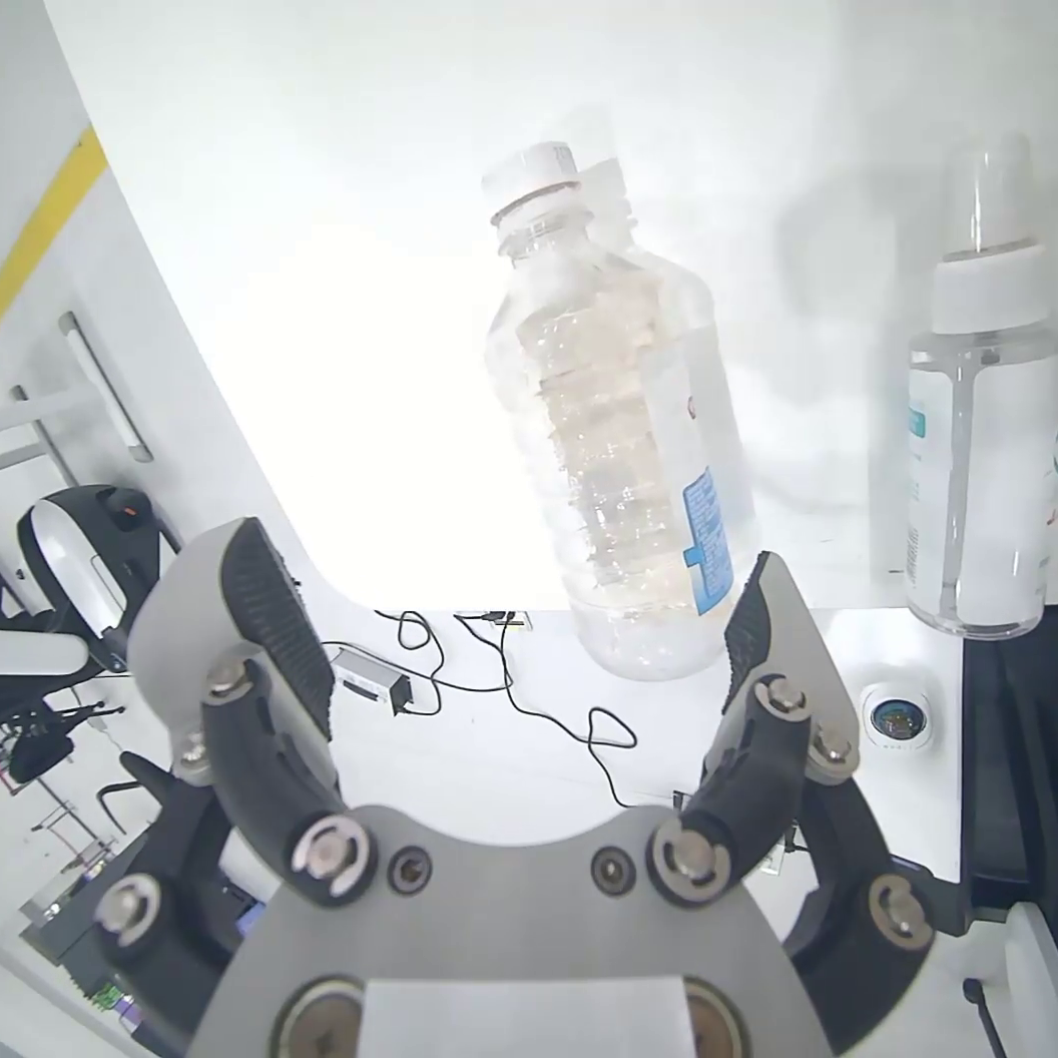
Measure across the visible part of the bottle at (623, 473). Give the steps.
True size ≈ 17.8 cm
Endpoints: (516, 155), (691, 673)
Size in the image = √((691 - 516)² + (673 - 155)²) = 547 px
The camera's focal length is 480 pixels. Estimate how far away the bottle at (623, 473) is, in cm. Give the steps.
Depth = focal length × true size / size in the image = 480 × 17.8 / 547 = 15.6 cm
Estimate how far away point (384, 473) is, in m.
0.275
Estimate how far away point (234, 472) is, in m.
1.372
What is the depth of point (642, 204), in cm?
16.2
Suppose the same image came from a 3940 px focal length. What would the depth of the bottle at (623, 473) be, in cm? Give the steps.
Depth = focal length × true size / size in the image = 3940 × 17.8 / 547 = 128.2 cm
